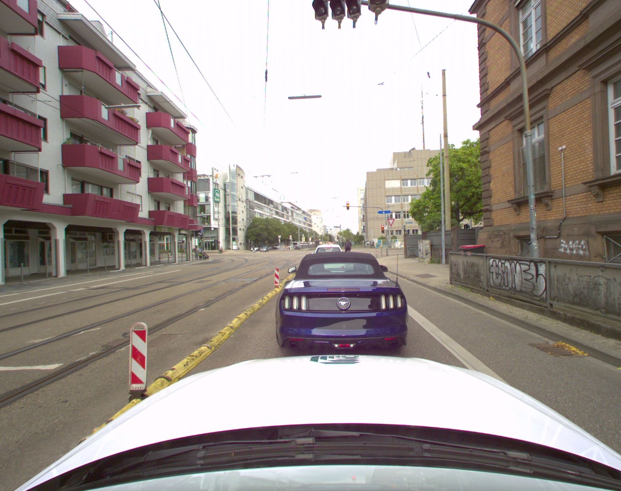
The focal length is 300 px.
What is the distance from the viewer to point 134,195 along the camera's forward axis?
22430 mm

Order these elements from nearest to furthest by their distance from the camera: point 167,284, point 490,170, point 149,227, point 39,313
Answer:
point 39,313 → point 490,170 → point 167,284 → point 149,227

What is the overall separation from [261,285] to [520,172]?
10.0 meters

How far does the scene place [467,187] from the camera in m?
26.1

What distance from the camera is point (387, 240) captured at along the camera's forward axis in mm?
72735

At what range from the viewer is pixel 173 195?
90.8ft

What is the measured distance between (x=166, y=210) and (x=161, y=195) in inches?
97.2

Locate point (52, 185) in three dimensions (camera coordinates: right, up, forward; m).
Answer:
(-13.96, 3.23, 17.20)

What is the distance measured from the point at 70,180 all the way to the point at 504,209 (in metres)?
22.8

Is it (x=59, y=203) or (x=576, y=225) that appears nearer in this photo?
(x=576, y=225)

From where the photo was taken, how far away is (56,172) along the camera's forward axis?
687 inches

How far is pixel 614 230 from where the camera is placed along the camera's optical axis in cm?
626

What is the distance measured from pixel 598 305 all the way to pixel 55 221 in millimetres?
22679

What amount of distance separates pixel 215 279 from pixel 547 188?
1310 centimetres

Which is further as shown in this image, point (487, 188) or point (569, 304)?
point (487, 188)

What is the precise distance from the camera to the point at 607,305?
403 cm

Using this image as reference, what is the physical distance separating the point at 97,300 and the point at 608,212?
1392 cm

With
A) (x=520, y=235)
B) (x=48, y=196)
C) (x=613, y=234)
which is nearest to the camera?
(x=613, y=234)

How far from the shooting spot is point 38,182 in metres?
15.1

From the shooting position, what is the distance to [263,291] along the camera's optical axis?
9849 millimetres

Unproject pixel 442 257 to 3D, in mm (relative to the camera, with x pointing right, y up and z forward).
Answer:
(7314, -681, 15924)

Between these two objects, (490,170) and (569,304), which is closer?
(569,304)

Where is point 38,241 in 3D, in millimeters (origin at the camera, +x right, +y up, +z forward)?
(-17653, 294, 20729)
